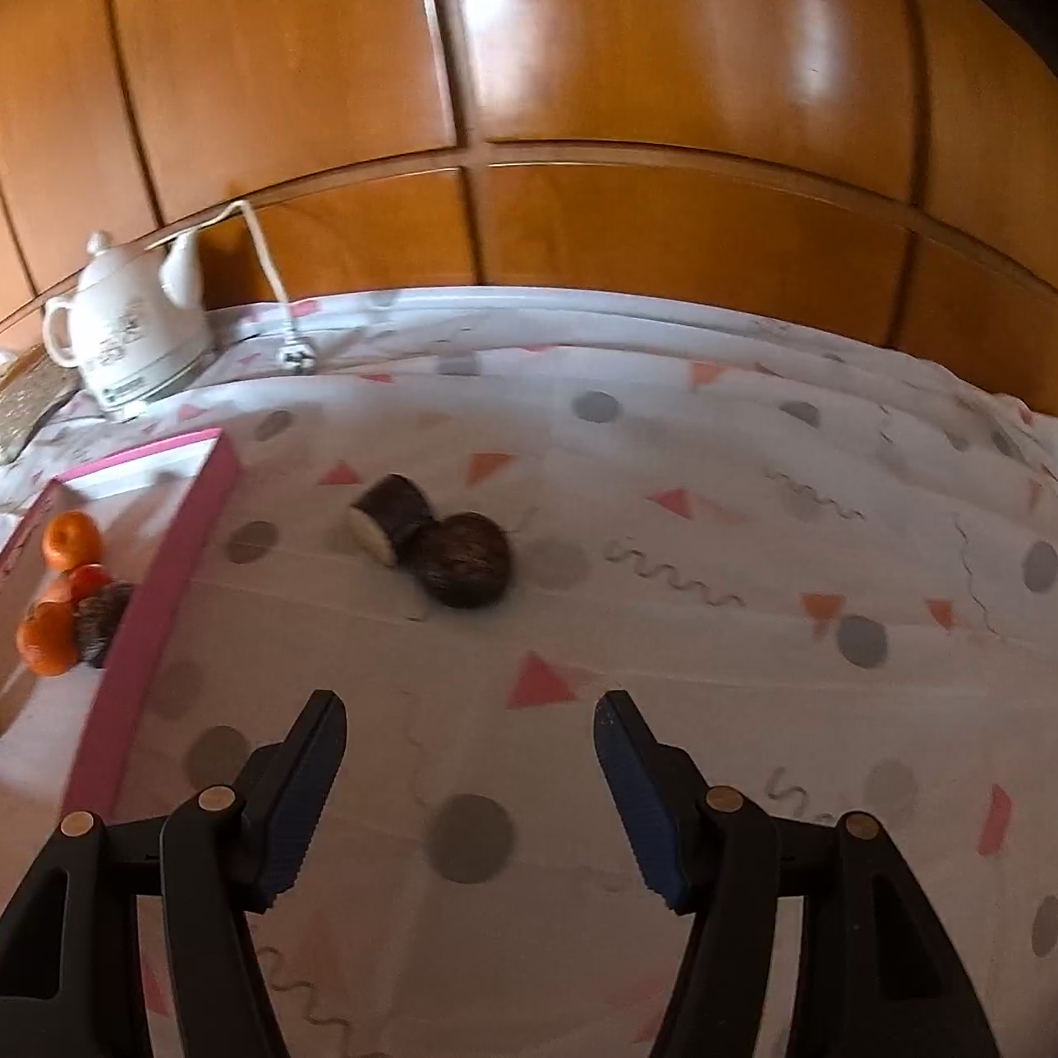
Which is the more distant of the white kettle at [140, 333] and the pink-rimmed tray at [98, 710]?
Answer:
the white kettle
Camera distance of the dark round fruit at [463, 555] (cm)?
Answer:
20.5cm
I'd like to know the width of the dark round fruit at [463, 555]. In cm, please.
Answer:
4.0cm
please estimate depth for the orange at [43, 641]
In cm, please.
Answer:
18.3cm
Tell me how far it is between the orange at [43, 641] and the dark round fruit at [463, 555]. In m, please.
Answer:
0.215m
